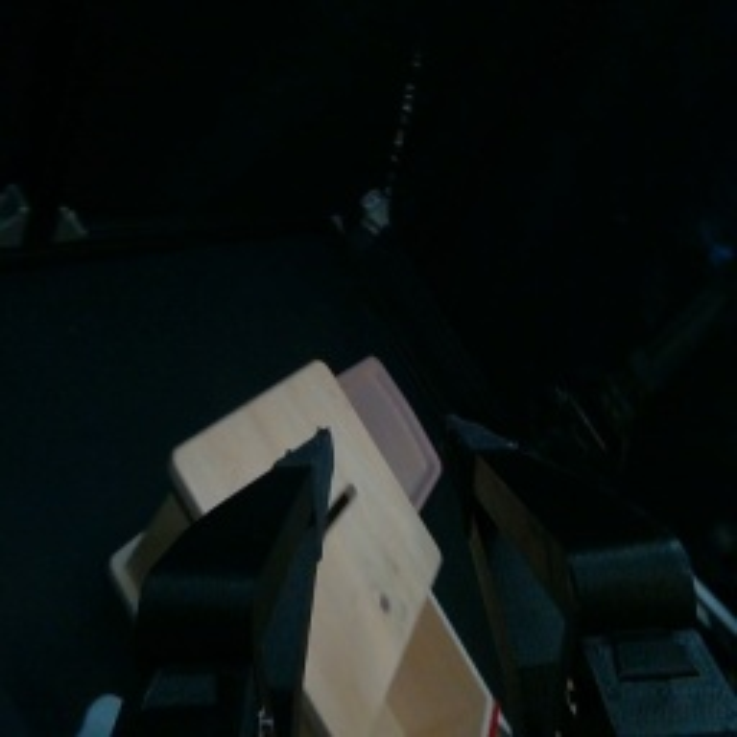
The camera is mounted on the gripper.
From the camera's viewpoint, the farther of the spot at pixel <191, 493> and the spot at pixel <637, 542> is the spot at pixel <191, 493>.
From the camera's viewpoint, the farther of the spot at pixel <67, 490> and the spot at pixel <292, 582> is the spot at pixel <67, 490>.
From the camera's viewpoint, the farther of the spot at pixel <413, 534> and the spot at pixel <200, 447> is the spot at pixel <413, 534>.
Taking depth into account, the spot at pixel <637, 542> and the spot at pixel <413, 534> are 23.7 cm apart.
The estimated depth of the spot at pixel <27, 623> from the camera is 25.9 cm.
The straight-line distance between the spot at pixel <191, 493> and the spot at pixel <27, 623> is 12.7 cm.
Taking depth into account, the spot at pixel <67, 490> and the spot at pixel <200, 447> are 13.5 cm apart.
